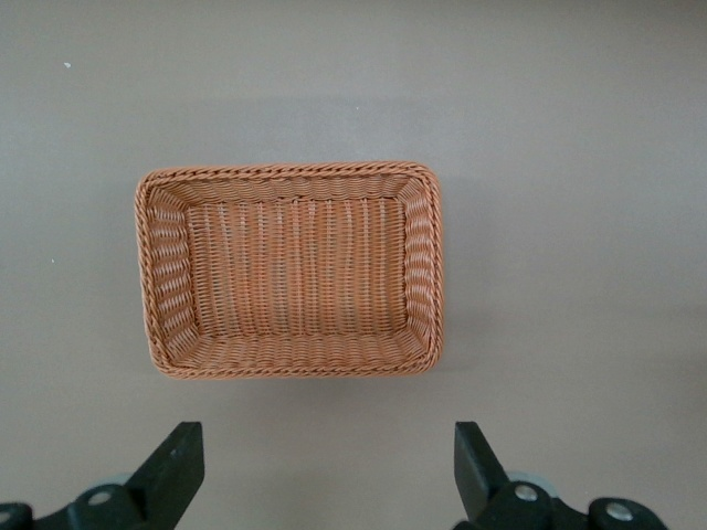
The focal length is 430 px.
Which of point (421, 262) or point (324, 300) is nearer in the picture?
point (421, 262)

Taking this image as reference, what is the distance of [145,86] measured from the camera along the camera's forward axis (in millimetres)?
524

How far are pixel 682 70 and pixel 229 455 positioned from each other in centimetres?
76.3

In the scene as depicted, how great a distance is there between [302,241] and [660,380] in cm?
51.3

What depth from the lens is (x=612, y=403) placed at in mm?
575

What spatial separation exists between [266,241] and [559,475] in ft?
1.677

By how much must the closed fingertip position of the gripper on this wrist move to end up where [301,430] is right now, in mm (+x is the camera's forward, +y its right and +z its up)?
(415, -65, -155)

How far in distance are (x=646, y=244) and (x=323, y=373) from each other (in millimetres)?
444

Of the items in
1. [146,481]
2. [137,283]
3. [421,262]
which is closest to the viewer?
[146,481]

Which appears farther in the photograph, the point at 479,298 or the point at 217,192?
the point at 479,298

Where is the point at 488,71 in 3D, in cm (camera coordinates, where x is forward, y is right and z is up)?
(52.1, 16.2, 24.4)

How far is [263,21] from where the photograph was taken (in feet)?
1.687

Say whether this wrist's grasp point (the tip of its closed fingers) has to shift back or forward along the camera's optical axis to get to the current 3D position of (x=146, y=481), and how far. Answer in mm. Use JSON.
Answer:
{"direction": "back", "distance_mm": 50}

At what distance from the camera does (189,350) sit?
53.2cm

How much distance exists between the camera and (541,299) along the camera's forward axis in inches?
21.93

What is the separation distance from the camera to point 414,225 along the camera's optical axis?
0.525 metres

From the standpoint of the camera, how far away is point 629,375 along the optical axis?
0.570 metres

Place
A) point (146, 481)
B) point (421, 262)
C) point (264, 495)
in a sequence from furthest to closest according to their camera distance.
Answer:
point (264, 495) > point (421, 262) > point (146, 481)

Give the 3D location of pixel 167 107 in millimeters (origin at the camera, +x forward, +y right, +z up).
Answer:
(527, -235, 201)

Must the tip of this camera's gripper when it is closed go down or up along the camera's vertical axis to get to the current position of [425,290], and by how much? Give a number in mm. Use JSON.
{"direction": "up", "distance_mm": 37}

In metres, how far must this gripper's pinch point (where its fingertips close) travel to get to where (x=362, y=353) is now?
0.360

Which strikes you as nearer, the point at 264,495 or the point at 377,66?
the point at 377,66

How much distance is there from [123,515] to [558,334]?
565mm

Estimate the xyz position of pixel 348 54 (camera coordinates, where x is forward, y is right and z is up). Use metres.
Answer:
(0.519, -0.010, 0.262)

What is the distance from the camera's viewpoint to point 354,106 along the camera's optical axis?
0.527m

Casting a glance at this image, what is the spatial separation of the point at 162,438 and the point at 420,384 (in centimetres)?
35.8

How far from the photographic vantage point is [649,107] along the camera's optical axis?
20.74 inches
